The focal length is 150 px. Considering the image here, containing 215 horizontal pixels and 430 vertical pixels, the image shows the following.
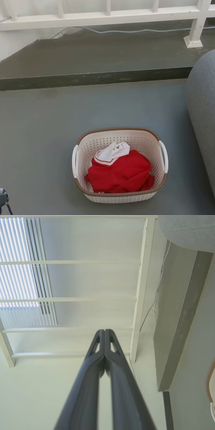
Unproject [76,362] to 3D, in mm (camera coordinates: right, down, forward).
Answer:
(-215, 279, 1005)

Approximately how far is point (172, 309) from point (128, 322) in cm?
39.4

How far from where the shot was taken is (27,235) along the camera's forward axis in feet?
2.306

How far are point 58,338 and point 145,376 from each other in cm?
66.8

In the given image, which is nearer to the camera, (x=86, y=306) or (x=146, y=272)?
(x=146, y=272)

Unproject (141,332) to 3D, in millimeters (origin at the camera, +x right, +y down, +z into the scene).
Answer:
(246, 76, 1085)

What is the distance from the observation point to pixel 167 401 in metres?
0.976

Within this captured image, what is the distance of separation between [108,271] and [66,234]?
1.017ft

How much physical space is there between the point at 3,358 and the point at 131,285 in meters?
1.021

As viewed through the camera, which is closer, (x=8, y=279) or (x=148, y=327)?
(x=8, y=279)

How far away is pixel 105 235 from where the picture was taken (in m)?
0.805

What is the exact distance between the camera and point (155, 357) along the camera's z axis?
1.034 metres

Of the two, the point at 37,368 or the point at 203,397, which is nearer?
the point at 203,397

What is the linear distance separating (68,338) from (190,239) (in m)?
0.926

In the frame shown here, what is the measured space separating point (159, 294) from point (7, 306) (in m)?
0.987

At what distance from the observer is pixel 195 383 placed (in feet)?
2.386

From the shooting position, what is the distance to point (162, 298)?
2.993 feet

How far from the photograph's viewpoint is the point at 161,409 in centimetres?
95.9

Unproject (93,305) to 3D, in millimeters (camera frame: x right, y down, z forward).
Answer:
(-99, -119, 1052)

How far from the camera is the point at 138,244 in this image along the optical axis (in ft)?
2.775

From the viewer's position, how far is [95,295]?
98.8 centimetres
